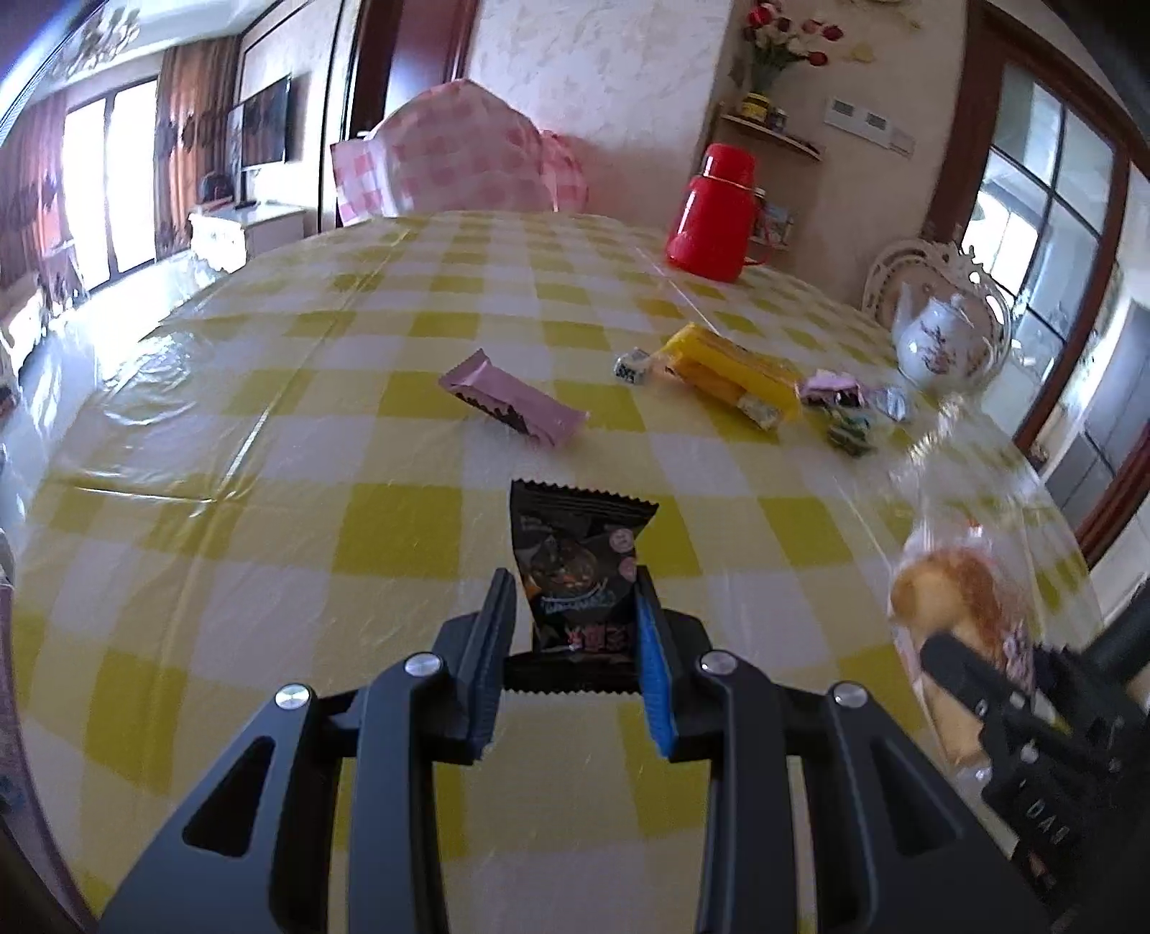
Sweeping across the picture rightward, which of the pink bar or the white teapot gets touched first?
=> the pink bar
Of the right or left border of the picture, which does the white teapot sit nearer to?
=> right
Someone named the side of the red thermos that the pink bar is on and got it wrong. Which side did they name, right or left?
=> right
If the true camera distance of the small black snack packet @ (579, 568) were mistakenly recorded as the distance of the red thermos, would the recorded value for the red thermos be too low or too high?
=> too low
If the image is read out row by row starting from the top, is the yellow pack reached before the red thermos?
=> no
